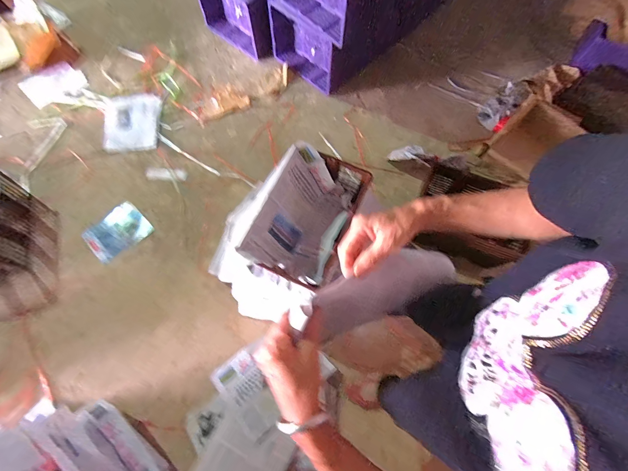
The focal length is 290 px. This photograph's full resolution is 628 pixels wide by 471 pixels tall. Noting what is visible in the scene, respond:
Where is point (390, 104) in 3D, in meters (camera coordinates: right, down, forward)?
(0.451, -0.778, 1.731)

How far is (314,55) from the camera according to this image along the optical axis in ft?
5.501

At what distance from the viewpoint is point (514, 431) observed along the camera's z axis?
0.242m

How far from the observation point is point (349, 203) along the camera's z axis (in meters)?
1.112

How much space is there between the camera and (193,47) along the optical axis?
1817mm

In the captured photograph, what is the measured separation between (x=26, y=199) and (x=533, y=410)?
190.2 cm

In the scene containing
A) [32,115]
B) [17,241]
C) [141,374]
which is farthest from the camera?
[32,115]

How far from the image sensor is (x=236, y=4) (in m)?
1.611

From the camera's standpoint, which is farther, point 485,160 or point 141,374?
point 485,160

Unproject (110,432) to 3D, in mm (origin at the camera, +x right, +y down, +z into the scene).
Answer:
(-675, 654, 969)

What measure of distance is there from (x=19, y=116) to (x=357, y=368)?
214.1cm

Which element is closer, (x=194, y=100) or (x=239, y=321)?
(x=239, y=321)

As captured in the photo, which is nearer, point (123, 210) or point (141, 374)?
point (141, 374)

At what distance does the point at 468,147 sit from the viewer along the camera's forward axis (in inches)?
58.34

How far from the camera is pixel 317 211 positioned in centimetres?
111.2

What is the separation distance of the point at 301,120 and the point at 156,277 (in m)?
1.081

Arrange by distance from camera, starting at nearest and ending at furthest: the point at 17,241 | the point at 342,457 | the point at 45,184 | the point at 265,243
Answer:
the point at 342,457, the point at 265,243, the point at 17,241, the point at 45,184

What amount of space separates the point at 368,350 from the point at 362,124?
1136 mm

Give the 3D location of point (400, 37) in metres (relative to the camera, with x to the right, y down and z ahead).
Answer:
(0.448, -1.025, 1.512)

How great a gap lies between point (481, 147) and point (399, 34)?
0.709m

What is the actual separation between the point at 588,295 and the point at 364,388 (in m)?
1.013

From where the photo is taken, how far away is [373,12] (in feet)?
4.330

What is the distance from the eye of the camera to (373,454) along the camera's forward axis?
3.532 ft
